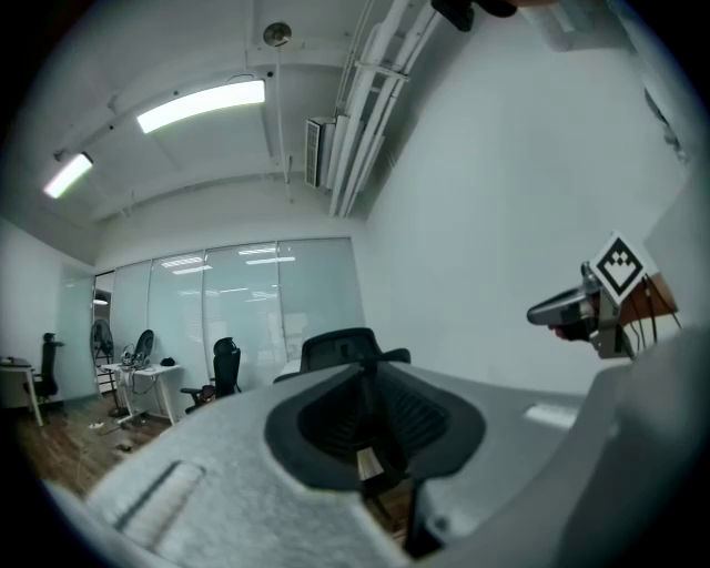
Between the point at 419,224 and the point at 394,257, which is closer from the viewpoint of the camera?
the point at 419,224

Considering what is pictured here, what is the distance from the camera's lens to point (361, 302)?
230.0cm

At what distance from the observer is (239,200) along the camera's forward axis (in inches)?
83.22

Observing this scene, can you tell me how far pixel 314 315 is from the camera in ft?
6.859

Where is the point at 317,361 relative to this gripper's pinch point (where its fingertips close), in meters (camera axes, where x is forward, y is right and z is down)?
(0.456, -0.167, 0.231)

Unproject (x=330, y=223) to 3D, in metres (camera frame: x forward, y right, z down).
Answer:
(2.430, -0.479, -0.902)

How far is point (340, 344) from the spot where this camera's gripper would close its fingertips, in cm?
48.4

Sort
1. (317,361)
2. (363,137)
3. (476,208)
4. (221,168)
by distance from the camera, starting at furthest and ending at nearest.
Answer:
(221,168) → (363,137) → (476,208) → (317,361)

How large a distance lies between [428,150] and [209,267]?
2.852m

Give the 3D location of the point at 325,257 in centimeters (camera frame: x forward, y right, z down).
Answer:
(230.8, -50.7, -35.4)

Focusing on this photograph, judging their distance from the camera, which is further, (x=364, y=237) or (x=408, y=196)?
(x=364, y=237)

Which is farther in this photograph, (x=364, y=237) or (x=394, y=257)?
(x=364, y=237)

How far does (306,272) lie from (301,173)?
1.716 metres

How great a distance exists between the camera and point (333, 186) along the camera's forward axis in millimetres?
1971

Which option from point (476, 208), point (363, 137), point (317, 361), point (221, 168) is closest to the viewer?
point (317, 361)

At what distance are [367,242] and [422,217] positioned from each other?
1.251 metres

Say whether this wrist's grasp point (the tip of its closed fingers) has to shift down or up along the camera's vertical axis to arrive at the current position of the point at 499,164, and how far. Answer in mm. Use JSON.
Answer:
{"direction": "up", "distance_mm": 685}

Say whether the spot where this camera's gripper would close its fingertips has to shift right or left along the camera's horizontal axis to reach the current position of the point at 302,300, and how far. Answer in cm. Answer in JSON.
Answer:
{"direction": "left", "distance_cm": 77.7}

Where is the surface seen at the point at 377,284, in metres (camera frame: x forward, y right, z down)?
(2.402, 0.231, 0.021)

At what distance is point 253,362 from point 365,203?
9.114 feet

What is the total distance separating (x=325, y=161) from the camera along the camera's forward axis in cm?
164.4

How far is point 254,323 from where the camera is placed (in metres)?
1.860

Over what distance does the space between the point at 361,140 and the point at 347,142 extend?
161 mm

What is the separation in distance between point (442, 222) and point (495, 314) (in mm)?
736

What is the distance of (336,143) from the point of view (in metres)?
1.378

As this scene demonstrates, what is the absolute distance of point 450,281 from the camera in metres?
1.137

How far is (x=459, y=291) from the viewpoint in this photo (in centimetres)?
106.9
